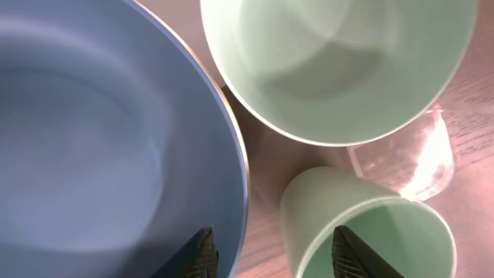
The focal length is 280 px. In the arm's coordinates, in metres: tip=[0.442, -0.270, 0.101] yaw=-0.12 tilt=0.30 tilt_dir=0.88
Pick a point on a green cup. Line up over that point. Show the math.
Green cup: at (337, 55)
Going straight down, the gripper lands at: (251, 160)
Gap right in the picture ≈ 0.049 m
Gap up in the picture ≈ 0.069 m
Picture right, in the arm's axes = (cos(yaw), sin(yaw)) = (cos(-0.12), sin(-0.12)) = (0.993, -0.120)
Picture up, in the arm's axes = (-sin(yaw), cos(yaw)) = (0.120, 0.993)
Move = gap right * picture right + gap up * picture up = 0.049 * (0.993, -0.120) + 0.069 * (0.120, 0.993) = (0.057, 0.063) m
Target = tip + move = (0.442, -0.270) + (0.057, 0.063) = (0.499, -0.207) m
Length of the move = sqrt(0.057^2 + 0.063^2) = 0.085 m
Lined up already (within 0.02 m)? 0.085 >= 0.02, so no
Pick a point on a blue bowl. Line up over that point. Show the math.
Blue bowl: at (123, 166)
Going straight down, the gripper lands at: (251, 160)
Gap right in the picture ≈ -0.074 m
Gap up in the picture ≈ 0.005 m (measured in the arm's xy plane; from this camera angle, the point appears below the landing spot)
Picture right, in the arm's axes = (cos(yaw), sin(yaw)) = (cos(-0.12), sin(-0.12)) = (0.993, -0.120)
Picture up, in the arm's axes = (-sin(yaw), cos(yaw)) = (0.120, 0.993)
Move = gap right * picture right + gap up * picture up = -0.074 * (0.993, -0.120) + 0.005 * (0.120, 0.993) = (-0.073, 0.014) m
Target = tip + move = (0.442, -0.270) + (-0.073, 0.014) = (0.369, -0.256) m
Length of the move = sqrt((-0.073)^2 + 0.014^2) = 0.074 m
Lined up already (within 0.02 m)? 0.074 >= 0.02, so no
